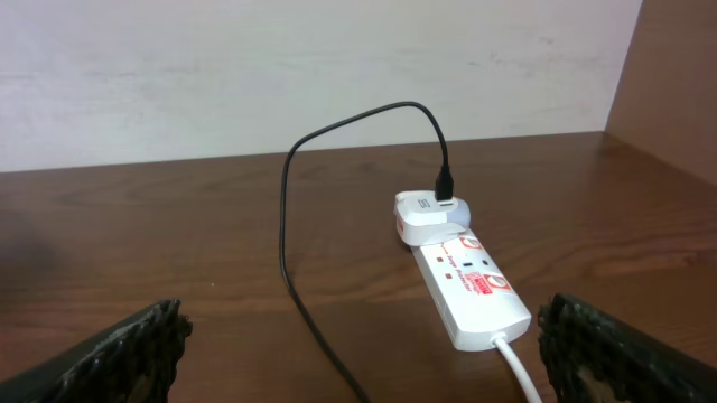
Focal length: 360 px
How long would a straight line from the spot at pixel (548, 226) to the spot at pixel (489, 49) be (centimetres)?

approx. 31.6 cm

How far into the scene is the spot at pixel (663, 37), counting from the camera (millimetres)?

approx. 538 mm

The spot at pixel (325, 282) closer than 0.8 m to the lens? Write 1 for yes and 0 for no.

1

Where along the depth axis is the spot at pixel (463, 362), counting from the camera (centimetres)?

approx. 26.6 cm

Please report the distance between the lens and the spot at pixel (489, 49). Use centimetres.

approx. 57.5 cm

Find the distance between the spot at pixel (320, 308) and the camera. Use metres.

approx. 0.316 m

